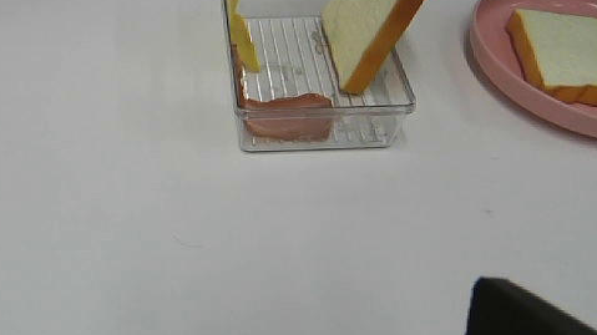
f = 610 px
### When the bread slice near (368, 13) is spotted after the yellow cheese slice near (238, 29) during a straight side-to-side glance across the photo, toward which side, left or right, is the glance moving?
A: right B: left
A: right

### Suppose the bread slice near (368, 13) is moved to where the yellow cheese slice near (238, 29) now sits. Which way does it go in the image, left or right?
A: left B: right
A: left

